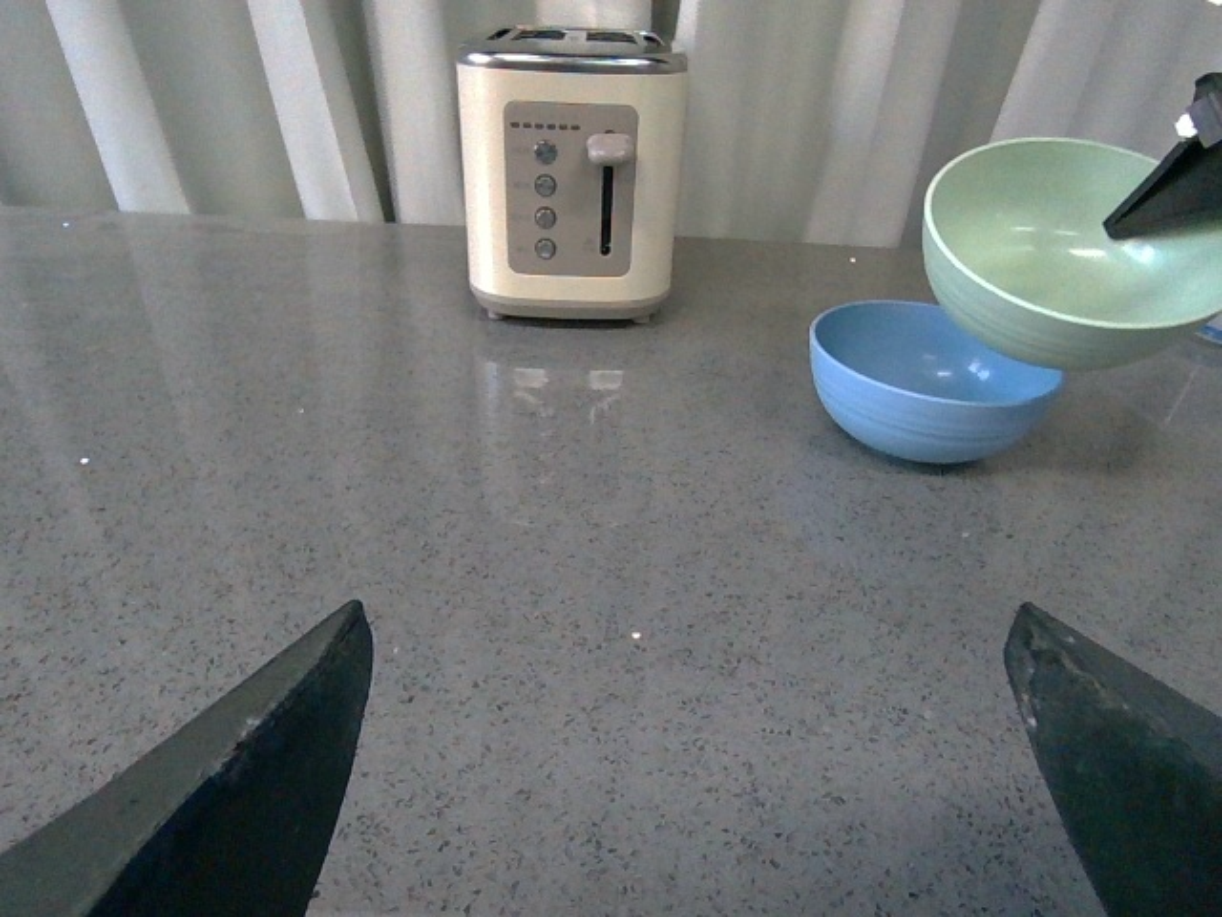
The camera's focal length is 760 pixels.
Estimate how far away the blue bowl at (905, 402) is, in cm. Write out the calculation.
Actual span ≈ 12.4 cm
Opposite edges: (810, 327), (1021, 439)
Apparent span = √((1021 - 810)² + (439 - 327)²) = 239 px
Depth = focal length × actual span / apparent span = 760 × 12.4 / 239 = 39.4 cm
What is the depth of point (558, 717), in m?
0.267
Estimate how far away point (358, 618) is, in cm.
9.6
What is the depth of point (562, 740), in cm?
26.0
